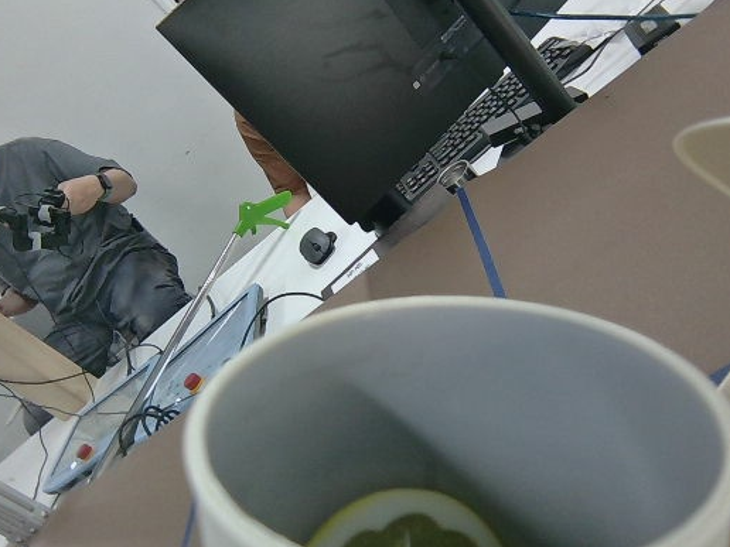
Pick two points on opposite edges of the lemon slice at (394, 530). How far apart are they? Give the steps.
True span: about 3.9 cm
Edge pixels: (325, 522), (498, 542)
Apparent span = sqrt((498 - 325)^2 + (542 - 522)^2) = 174 px
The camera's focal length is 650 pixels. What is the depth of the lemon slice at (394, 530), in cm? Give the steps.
Depth = focal length * true span / apparent span = 650 * 3.9 / 174 = 14.6 cm
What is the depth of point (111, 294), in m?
1.881
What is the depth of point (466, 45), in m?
0.807
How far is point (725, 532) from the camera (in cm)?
9.5
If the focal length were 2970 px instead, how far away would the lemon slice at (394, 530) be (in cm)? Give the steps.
Depth = focal length * true span / apparent span = 2970 * 3.9 / 174 = 66.6 cm
